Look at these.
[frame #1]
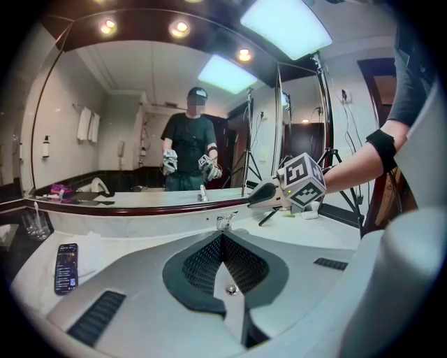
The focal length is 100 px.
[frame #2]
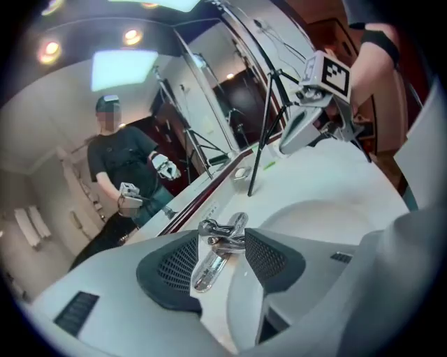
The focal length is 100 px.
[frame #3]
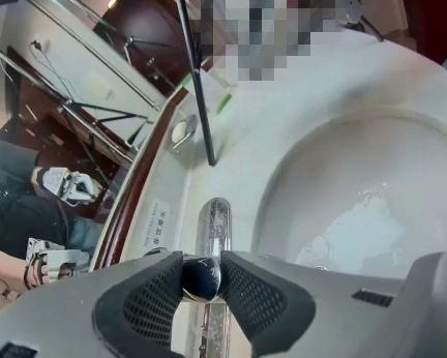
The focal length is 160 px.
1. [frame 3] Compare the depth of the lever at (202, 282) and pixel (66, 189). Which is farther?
pixel (66, 189)
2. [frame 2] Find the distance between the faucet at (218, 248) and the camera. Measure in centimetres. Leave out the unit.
22.1
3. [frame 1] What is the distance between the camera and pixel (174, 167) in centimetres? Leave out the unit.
68.6
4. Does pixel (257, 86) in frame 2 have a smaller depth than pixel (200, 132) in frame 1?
yes
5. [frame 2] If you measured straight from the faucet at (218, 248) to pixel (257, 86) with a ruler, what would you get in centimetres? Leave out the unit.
100.6
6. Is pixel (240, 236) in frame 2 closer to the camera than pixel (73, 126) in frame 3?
yes
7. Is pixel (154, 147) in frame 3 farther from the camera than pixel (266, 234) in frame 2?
yes
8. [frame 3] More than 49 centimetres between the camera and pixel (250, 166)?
no
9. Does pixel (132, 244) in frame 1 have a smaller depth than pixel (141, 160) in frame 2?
yes
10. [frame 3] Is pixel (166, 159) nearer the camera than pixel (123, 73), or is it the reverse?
pixel (166, 159)
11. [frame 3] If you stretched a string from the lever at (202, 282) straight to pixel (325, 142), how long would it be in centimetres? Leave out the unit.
25.4
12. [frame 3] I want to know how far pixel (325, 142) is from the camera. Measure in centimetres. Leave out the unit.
22.6
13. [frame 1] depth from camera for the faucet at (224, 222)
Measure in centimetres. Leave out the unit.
34.9
